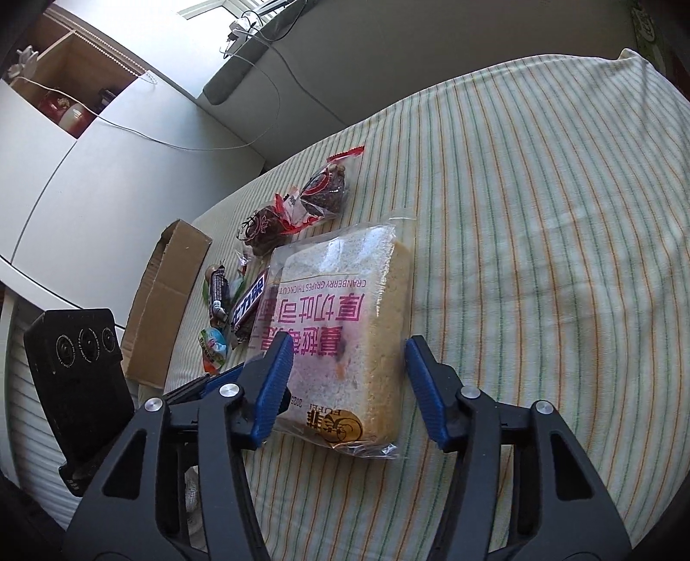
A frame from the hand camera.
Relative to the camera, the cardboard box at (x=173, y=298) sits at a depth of 31.5 cm.
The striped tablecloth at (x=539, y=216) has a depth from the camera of 10.5 cm.
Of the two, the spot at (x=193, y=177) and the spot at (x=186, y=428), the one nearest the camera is the spot at (x=186, y=428).
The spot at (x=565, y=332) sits 7.9 cm from the camera.
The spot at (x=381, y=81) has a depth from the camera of 47.0 cm.
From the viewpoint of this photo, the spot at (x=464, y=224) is 13.2 cm away.
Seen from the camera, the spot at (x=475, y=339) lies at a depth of 10.5 cm.
